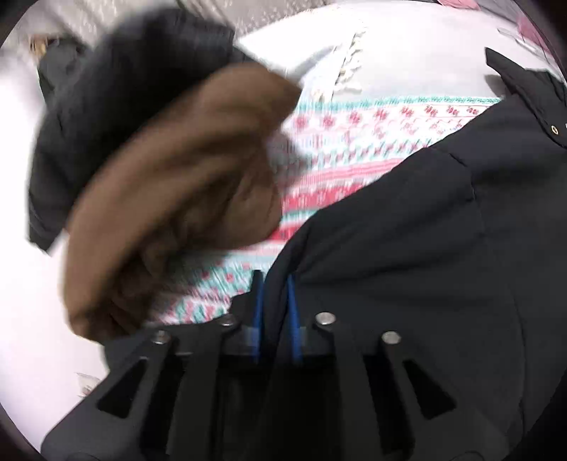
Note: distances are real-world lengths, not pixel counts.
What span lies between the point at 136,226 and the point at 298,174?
5.25 inches

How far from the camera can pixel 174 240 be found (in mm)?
114

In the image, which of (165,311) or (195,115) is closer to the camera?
(195,115)

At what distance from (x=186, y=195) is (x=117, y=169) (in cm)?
4.4

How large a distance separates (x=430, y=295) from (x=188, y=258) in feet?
0.576

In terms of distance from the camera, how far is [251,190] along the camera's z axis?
14.1cm

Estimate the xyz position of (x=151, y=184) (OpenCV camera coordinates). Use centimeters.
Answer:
(-6.4, -2.1, 9.7)

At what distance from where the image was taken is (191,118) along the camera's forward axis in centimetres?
10.3

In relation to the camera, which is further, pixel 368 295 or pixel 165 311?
pixel 165 311

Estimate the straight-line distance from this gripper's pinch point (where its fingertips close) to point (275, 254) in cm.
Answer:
2.5

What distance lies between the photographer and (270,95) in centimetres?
12.0

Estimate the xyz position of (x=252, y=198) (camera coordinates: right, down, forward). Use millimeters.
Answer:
(-16, -18, 143)

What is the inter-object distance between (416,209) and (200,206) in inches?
4.84

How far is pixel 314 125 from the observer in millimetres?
207

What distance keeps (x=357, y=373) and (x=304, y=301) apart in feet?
0.142

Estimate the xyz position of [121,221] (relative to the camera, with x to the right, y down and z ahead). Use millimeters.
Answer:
(-79, -2, 91)

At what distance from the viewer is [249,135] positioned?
12.1cm

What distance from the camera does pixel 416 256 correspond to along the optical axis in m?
0.101

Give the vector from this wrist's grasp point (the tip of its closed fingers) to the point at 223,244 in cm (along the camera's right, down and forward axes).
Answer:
(-3.8, -2.1, 2.5)

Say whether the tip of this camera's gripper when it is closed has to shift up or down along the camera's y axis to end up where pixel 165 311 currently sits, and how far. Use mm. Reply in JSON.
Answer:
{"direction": "down", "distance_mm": 35}

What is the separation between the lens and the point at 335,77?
9.74 inches

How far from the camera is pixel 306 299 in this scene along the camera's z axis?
0.300ft

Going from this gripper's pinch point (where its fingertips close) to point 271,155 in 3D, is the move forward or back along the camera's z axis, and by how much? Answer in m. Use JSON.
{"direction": "forward", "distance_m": 0.078}

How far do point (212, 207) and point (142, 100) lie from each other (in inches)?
3.71

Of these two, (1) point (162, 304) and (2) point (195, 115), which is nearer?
(2) point (195, 115)
